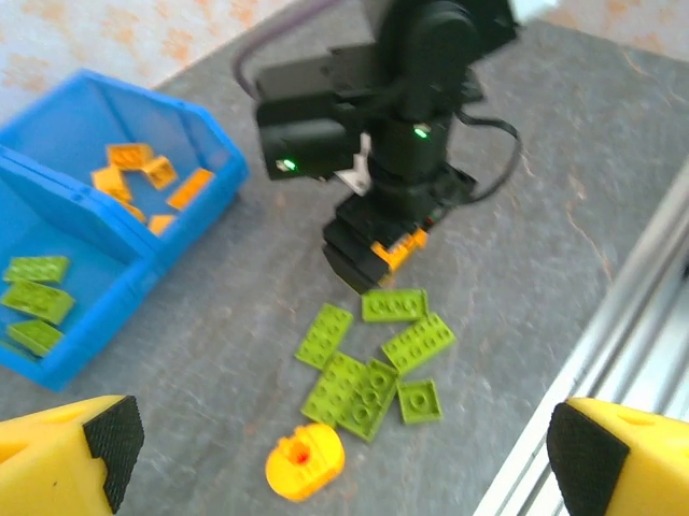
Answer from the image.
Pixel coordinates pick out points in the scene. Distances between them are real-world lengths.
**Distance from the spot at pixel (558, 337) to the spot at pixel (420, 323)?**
about 13.2 centimeters

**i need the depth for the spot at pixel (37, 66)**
about 56.2 centimeters

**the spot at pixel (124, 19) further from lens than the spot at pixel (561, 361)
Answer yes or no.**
yes

